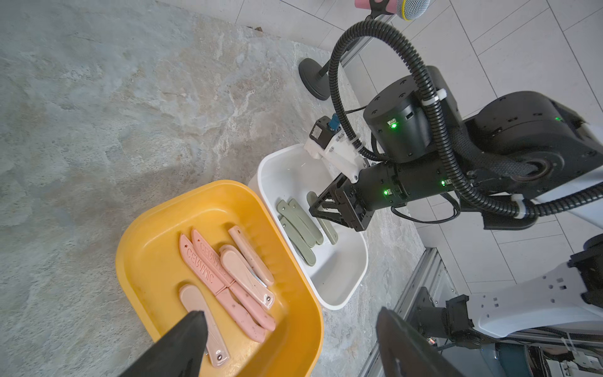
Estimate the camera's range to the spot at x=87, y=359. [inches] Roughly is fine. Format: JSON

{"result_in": 7}

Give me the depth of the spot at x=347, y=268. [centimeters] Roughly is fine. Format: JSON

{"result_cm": 40}

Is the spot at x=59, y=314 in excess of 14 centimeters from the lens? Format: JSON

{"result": true}

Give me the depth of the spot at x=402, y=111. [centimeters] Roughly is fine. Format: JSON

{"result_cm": 19}

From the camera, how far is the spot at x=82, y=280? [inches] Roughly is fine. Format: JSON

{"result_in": 8}

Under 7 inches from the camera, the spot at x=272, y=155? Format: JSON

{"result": false}

